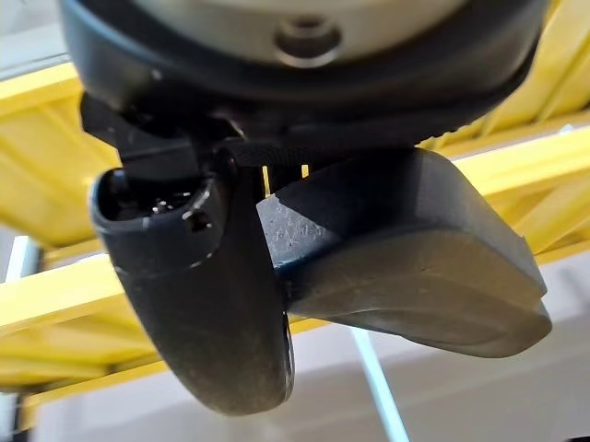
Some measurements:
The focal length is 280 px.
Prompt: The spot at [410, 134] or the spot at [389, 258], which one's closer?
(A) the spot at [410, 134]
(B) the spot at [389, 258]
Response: A

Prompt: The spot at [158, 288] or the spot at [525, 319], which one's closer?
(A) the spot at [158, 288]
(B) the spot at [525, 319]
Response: A

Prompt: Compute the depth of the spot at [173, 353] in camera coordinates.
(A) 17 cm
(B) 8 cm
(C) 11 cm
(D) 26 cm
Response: B

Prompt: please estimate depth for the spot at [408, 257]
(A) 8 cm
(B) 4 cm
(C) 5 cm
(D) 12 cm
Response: A

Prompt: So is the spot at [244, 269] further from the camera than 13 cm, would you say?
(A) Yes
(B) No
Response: B

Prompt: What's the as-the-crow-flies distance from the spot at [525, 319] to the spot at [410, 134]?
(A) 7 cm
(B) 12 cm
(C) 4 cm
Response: B

